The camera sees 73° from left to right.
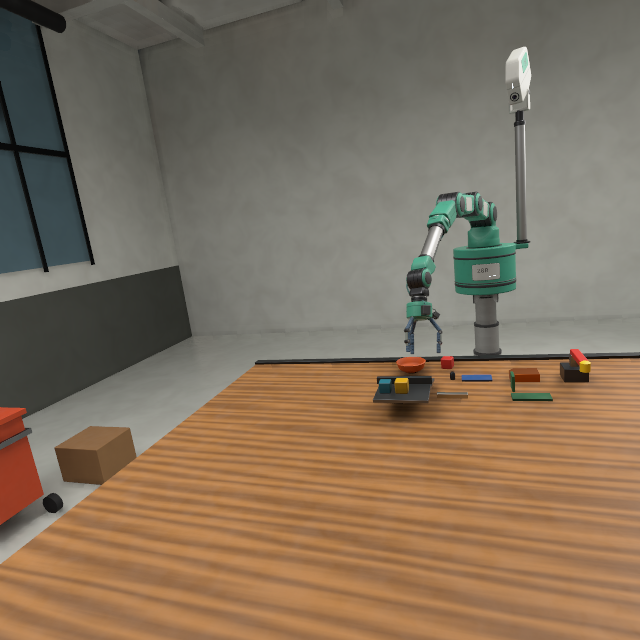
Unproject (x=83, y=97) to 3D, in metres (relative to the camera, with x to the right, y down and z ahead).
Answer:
(-2.686, -2.527, 4.911)

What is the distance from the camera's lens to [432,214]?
189.7 cm

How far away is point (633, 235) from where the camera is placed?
4.67m

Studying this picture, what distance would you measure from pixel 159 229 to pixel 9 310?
245.8 cm

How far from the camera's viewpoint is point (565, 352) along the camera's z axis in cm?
405.4

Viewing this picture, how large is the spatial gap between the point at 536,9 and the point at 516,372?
15.630ft

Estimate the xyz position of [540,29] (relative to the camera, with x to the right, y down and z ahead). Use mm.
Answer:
(2280, -3004, 4471)

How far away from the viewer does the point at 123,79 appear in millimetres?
5526

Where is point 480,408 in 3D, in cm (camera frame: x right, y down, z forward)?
(47.9, 26.4, 129.0)

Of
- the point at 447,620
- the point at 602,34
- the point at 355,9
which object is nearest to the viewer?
the point at 447,620

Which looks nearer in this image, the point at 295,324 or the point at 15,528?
the point at 15,528

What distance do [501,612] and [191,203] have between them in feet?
20.41

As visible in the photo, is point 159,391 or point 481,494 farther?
point 159,391

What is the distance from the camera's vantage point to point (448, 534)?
2.647 feet

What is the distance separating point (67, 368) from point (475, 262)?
419.4 centimetres

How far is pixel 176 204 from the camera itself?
6.19m

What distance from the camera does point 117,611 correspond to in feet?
2.38

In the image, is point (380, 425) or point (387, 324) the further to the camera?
point (387, 324)

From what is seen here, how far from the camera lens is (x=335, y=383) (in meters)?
1.63

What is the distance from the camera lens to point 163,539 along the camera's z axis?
88.9 cm

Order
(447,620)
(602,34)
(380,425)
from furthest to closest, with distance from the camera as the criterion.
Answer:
(602,34) > (380,425) > (447,620)

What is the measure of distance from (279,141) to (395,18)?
1879mm

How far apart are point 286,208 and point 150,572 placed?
17.382 feet
